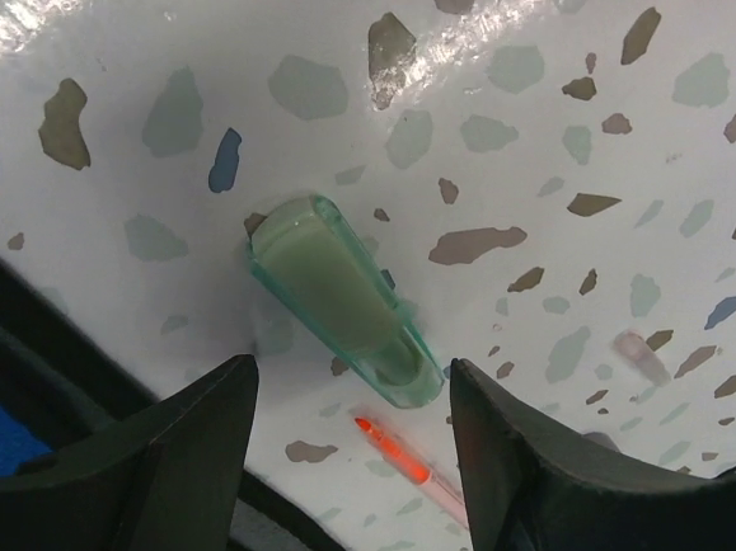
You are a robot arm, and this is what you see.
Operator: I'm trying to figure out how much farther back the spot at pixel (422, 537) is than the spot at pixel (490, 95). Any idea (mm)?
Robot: Approximately 108 mm.
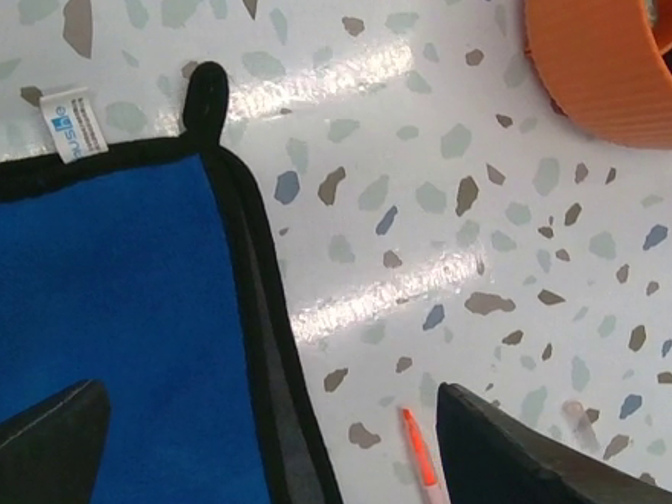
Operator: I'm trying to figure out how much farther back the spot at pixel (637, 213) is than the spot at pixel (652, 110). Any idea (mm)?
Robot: Approximately 96 mm.
